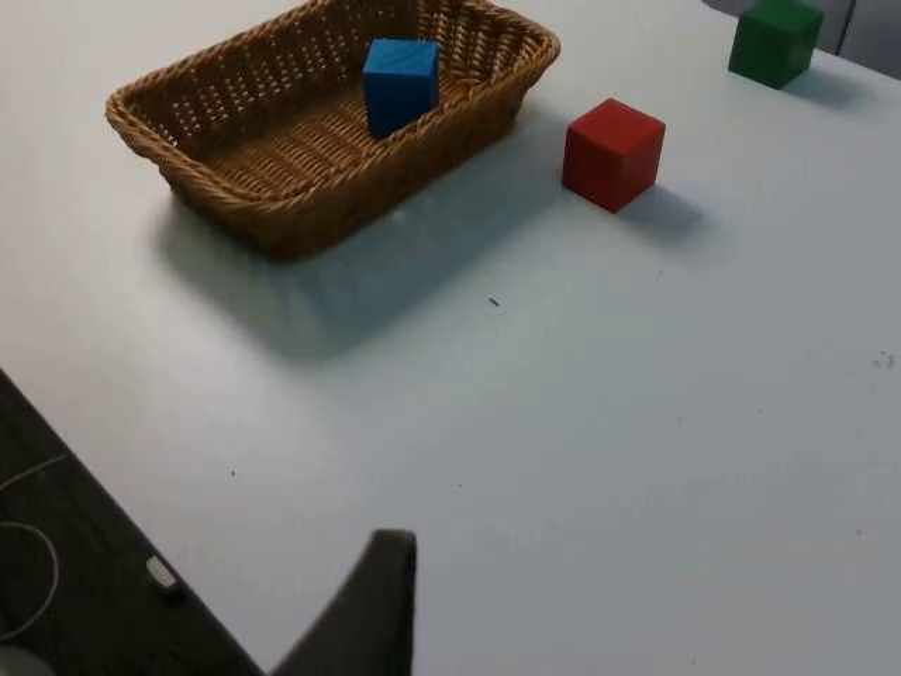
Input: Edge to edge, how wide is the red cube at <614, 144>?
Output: 0.073 meters, roughly.
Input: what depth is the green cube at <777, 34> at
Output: Estimated at 0.683 meters.
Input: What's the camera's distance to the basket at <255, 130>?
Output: Depth: 0.675 meters.
